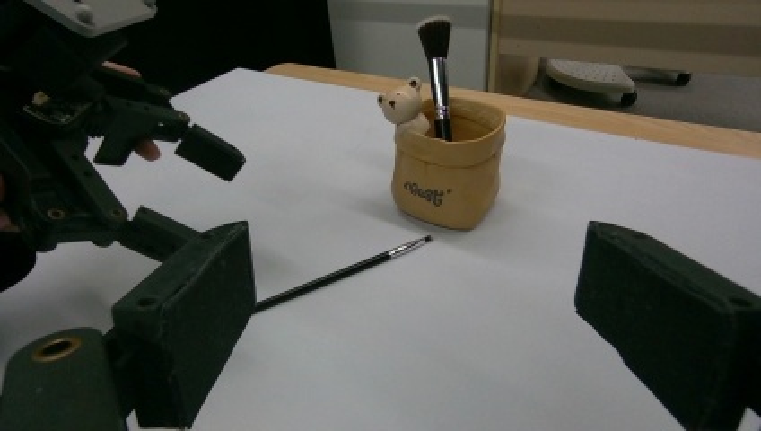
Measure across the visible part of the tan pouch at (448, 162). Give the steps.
Physical span ≈ 7.2 cm
Endpoints: (395, 158), (497, 167)
Apparent span = √((497 - 395)² + (167 - 158)²) = 102 px
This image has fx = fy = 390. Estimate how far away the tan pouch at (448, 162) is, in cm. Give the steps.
Distance = focal length × physical span / apparent span = 390 × 7.2 / 102 = 27.5 cm
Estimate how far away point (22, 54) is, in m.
0.165
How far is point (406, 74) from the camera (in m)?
1.679
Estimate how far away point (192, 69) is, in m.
1.303
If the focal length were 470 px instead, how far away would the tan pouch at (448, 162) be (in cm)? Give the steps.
Distance = focal length × physical span / apparent span = 470 × 7.2 / 102 = 33.2 cm
